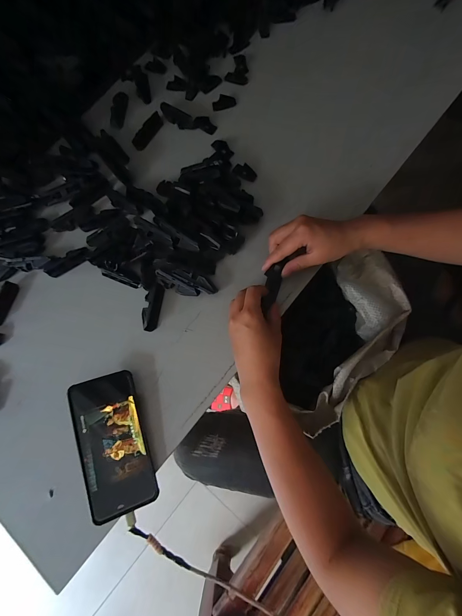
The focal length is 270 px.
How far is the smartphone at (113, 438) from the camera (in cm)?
34.7
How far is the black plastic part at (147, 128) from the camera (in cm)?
47.0
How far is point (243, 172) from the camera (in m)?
0.44
